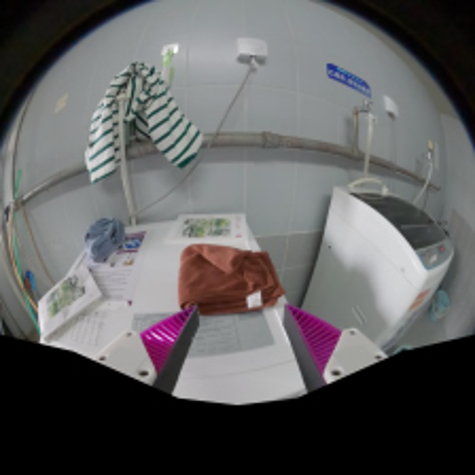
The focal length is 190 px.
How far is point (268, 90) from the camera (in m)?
0.485
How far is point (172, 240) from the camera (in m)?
0.516
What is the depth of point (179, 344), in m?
0.097
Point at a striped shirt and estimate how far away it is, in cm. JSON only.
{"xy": [151, 111], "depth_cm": 32.7}
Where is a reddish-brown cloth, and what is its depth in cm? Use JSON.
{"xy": [217, 278], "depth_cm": 34.2}
